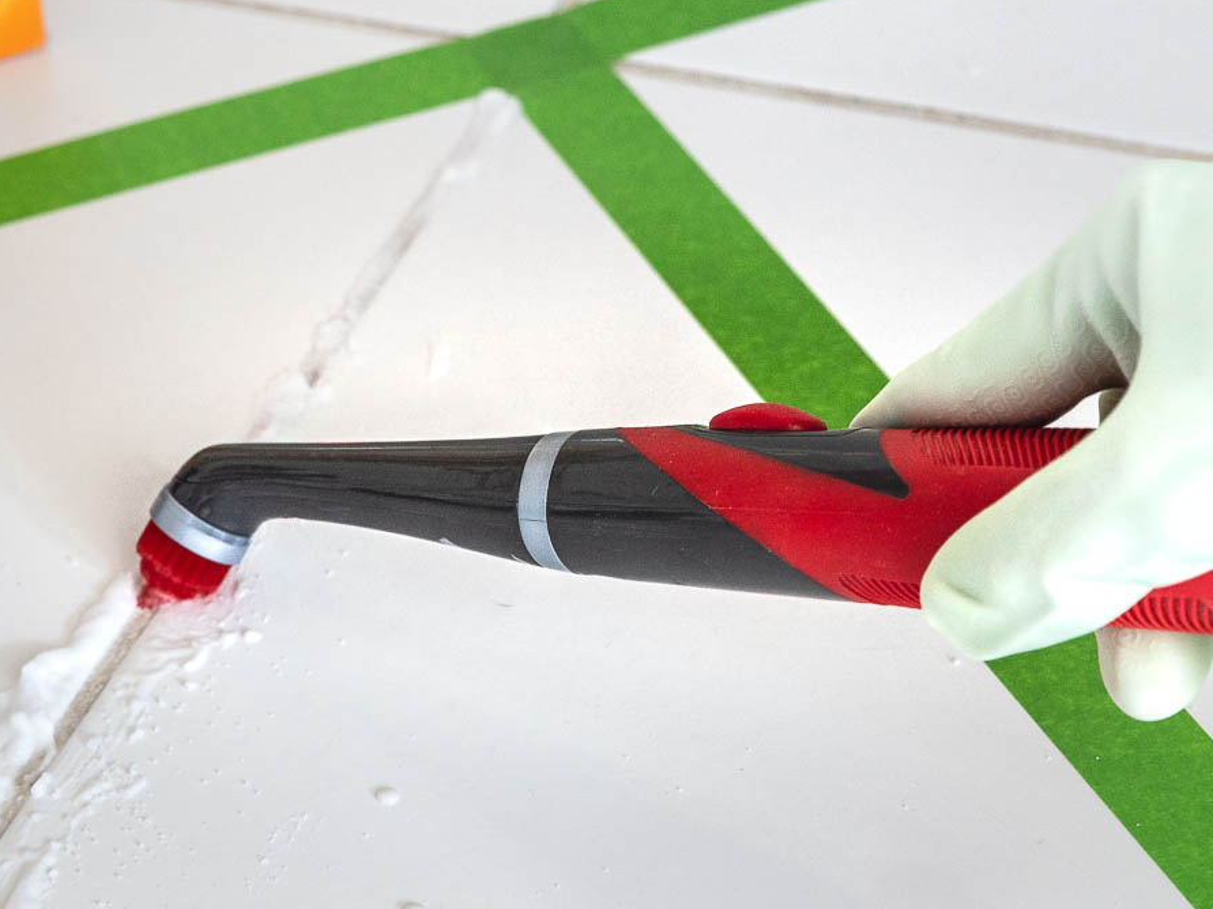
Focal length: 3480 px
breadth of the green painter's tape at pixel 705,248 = 2.0 centimetres
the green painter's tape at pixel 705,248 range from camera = 70.5 centimetres
